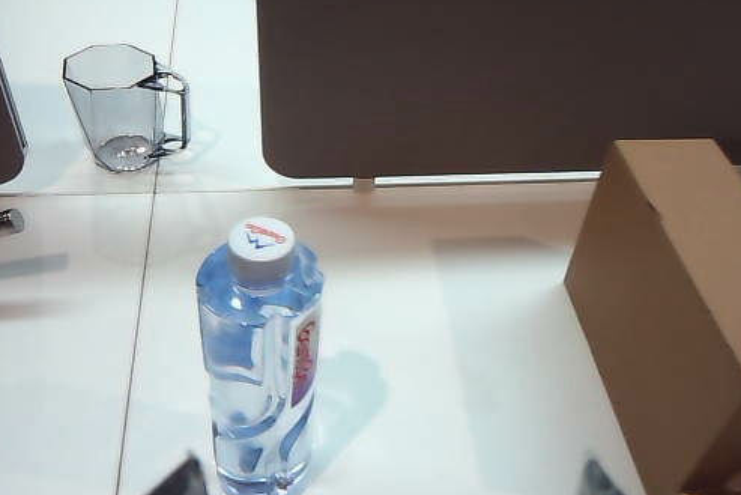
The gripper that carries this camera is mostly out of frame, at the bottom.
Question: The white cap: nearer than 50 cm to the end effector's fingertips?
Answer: Yes

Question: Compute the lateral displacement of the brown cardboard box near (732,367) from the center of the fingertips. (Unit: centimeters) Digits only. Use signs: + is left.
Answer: -17.1

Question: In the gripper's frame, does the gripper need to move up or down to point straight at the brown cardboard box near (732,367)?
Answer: down

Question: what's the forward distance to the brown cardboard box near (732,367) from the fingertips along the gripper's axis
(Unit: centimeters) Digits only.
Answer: 24.8

